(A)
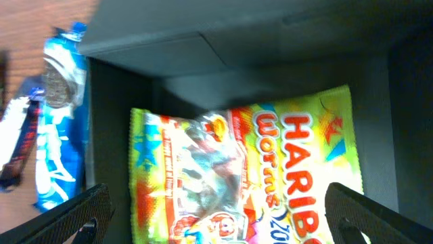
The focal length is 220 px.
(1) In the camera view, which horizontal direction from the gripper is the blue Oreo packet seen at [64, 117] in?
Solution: Left.
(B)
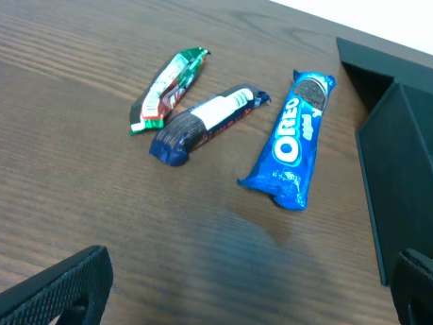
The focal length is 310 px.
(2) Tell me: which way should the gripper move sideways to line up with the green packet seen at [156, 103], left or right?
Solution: Left.
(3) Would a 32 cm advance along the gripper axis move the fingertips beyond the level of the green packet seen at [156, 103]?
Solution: Yes.
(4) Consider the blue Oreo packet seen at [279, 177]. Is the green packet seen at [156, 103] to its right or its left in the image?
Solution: Left.
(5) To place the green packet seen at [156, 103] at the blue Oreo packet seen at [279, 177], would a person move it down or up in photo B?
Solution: Down.
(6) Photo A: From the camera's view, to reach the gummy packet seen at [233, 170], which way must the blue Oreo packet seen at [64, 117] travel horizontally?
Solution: Right.
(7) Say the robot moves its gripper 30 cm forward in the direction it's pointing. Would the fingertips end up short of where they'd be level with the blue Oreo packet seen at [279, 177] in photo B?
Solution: No.
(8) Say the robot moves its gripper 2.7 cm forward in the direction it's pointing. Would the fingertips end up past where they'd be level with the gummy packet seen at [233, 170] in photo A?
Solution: No.
